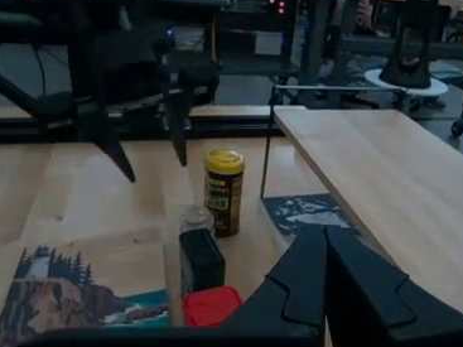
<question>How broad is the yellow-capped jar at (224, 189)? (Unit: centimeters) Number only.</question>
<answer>4.4</answer>
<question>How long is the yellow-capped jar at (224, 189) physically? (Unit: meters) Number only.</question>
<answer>0.116</answer>
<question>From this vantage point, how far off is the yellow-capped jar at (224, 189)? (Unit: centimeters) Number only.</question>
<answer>51.1</answer>
